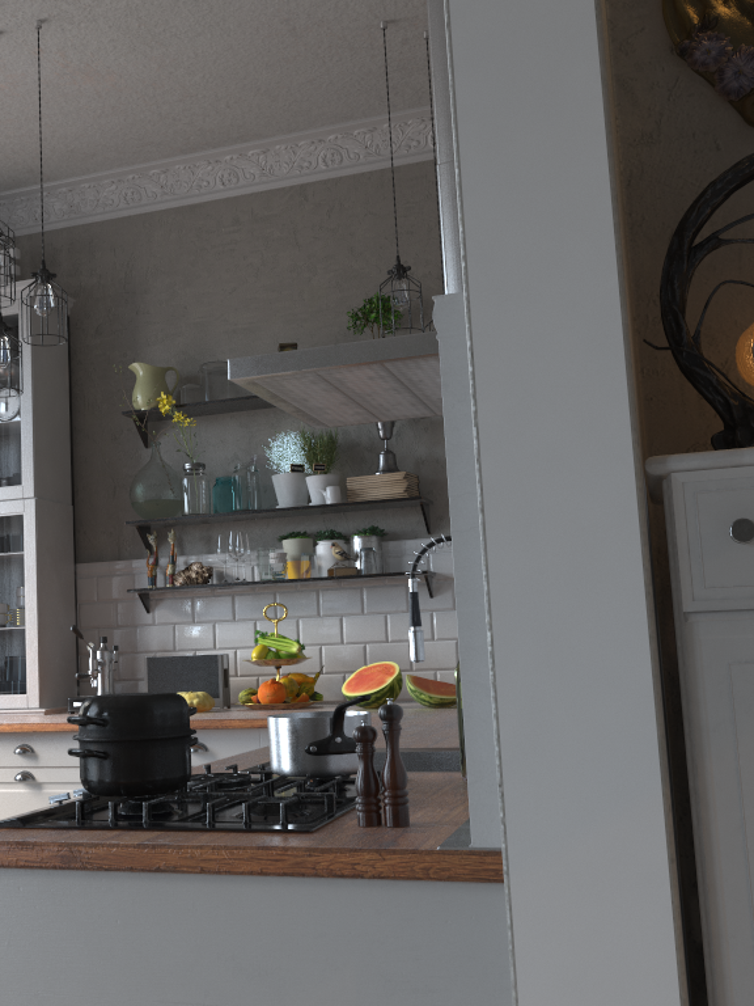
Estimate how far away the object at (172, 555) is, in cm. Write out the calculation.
Endpoints: (174, 528), (170, 587)
Physical size ≈ 25.7 cm
Apparent size = √((174 - 170)² + (587 - 528)²) = 59 px
Focal length ≈ 1160 px
Distance from the camera = focal length × physical size / apparent size = 1160 × 25.7 / 59 = 505.3 cm
